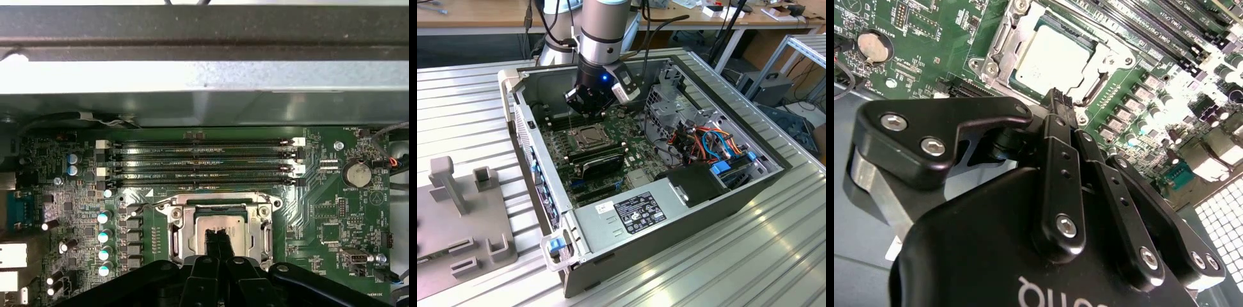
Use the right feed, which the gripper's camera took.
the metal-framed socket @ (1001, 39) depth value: 7 inches.
